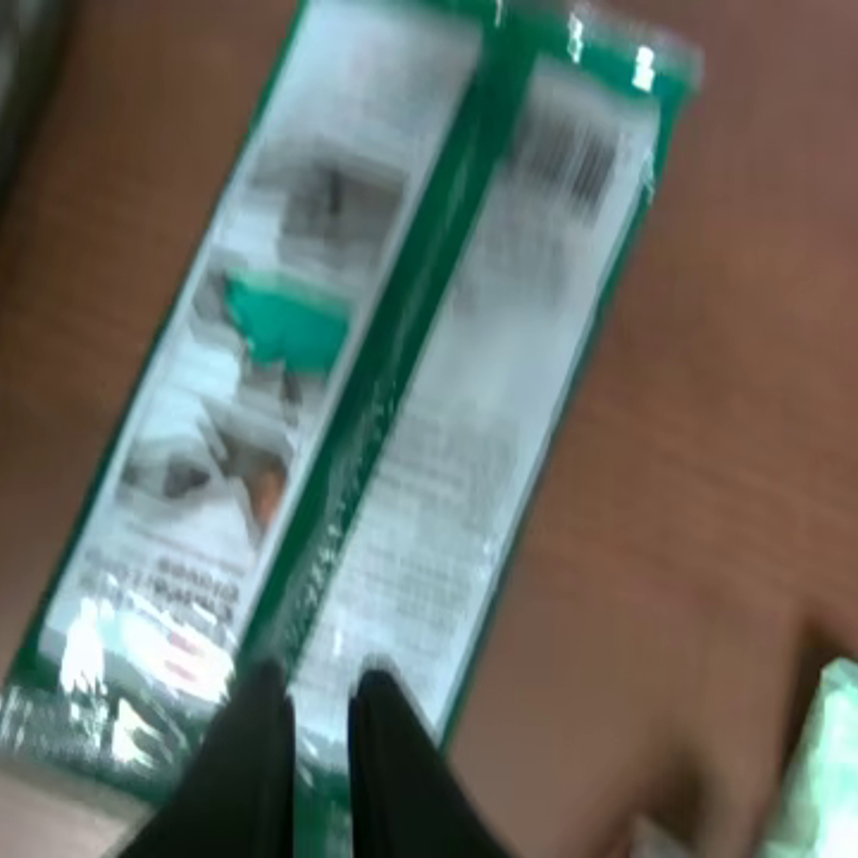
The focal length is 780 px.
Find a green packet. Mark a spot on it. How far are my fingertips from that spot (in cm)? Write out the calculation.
Where the fingertips would meet: at (322, 704), depth ≈ 9.5 cm
Green packet: at (315, 485), depth ≈ 24.8 cm
Ahead = object depth - fingertip depth = 24.8 - 9.5 = 15.3 cm
Right of the fingertips ≈ -0.4 cm
Down from the fingertips ≈ -1.6 cm
Distance = √(ahead² + right² + down²) = √(15.3² + (-0.4)² + (-1.6)²) = 15.4 cm
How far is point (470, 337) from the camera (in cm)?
25.2
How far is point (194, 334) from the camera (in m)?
0.255
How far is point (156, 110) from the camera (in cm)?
27.2
